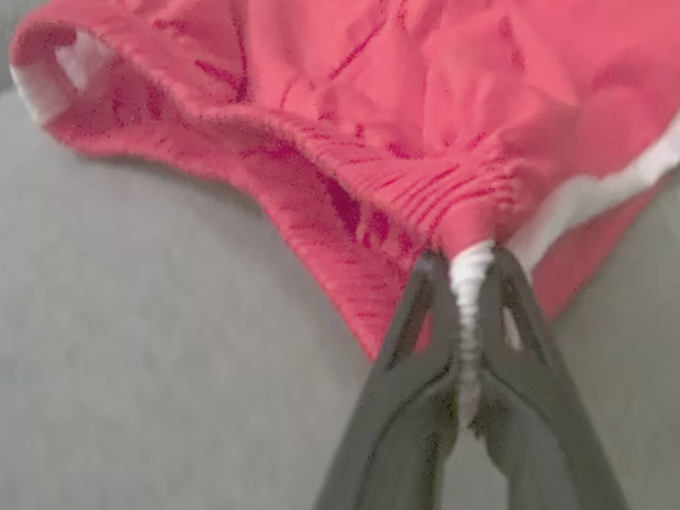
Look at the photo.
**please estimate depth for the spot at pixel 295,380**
I'd estimate 0.161 m.

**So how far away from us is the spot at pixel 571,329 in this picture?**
Maybe 0.159 m.

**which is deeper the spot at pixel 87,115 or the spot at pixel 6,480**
Probably the spot at pixel 87,115.

